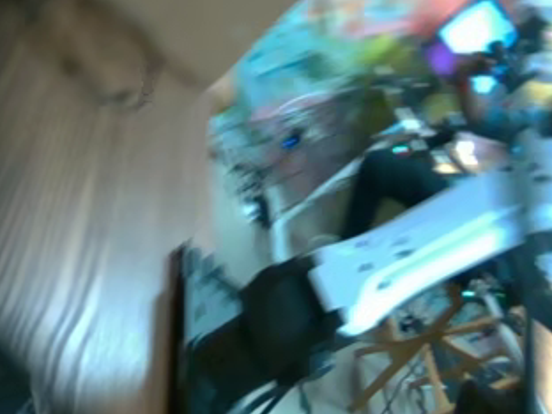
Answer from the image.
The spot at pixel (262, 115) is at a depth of two hundred seventy-four centimetres.
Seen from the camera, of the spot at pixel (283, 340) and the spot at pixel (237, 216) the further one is the spot at pixel (237, 216).
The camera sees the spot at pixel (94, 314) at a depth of forty-seven centimetres.
